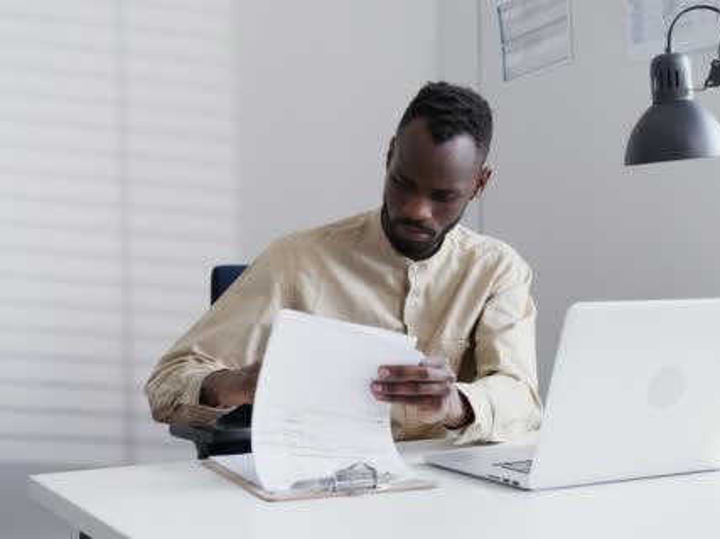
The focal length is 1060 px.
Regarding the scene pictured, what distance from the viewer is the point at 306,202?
3.02 m

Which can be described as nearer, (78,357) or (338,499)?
(338,499)

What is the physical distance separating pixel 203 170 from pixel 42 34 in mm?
530

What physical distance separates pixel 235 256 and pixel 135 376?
0.42 meters

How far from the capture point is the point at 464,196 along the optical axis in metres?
1.59

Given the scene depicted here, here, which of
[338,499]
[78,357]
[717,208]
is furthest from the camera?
[78,357]

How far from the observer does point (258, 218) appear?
2.94 meters

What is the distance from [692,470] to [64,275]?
1.83 m

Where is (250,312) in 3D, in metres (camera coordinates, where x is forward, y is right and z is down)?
(1.65, -0.17, 0.07)

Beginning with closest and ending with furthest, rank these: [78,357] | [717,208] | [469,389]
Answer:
1. [469,389]
2. [717,208]
3. [78,357]

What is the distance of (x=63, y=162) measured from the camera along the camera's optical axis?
8.82 feet

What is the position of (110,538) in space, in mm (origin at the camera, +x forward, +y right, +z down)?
(1029, -242, 261)

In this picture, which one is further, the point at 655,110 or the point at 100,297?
the point at 100,297

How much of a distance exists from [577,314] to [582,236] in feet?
5.23

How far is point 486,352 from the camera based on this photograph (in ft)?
5.42

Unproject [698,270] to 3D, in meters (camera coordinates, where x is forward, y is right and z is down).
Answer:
(2.30, 0.74, 0.00)

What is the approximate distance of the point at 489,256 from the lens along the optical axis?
174 cm

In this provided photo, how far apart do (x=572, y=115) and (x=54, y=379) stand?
4.86ft

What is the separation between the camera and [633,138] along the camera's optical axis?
1637 mm

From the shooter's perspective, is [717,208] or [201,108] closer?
[717,208]

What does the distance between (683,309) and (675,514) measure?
0.78 feet

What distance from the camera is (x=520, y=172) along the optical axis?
2.92 metres

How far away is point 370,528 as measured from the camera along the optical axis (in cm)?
102
